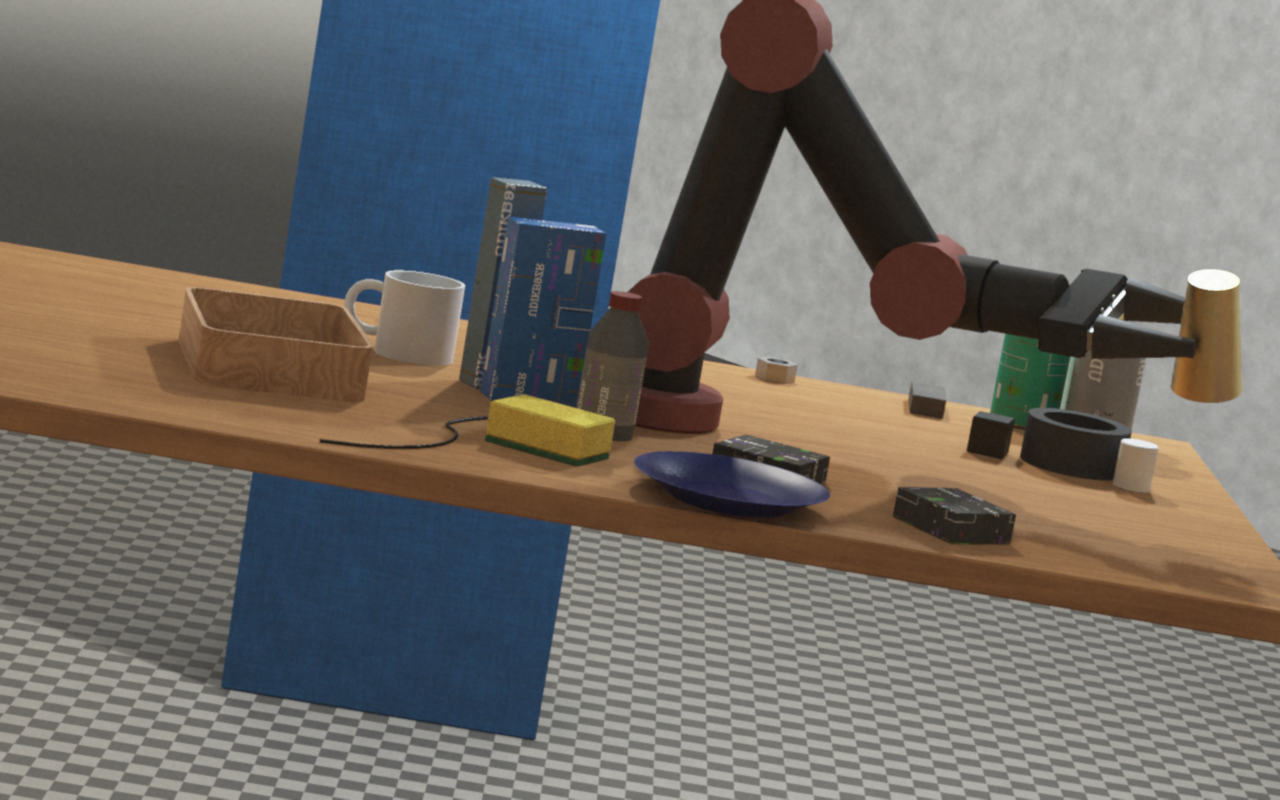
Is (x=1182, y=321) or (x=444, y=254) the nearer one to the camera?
(x=1182, y=321)

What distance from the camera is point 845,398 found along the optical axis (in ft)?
10.970

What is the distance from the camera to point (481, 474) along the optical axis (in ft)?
8.841

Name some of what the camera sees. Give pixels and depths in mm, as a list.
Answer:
- sponge (550,430): 2796 mm

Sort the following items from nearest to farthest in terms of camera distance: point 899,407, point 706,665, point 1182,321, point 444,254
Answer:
point 1182,321
point 899,407
point 444,254
point 706,665

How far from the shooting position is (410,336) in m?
3.124

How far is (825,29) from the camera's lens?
297.6 cm

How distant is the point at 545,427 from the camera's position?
2.798 m

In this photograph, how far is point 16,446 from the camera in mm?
5809

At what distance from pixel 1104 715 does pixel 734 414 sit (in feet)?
7.436

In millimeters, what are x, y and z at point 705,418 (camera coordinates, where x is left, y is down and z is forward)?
(-64, 18, 3020)

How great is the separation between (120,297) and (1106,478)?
1031mm

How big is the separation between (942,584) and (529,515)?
0.364 metres

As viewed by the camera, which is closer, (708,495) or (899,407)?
(708,495)

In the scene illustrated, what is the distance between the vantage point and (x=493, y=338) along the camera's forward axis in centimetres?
302.0

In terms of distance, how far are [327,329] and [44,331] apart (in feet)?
0.927

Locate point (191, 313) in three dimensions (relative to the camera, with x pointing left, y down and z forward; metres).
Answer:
(0.428, -0.083, 2.960)

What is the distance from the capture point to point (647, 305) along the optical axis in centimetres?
299.4
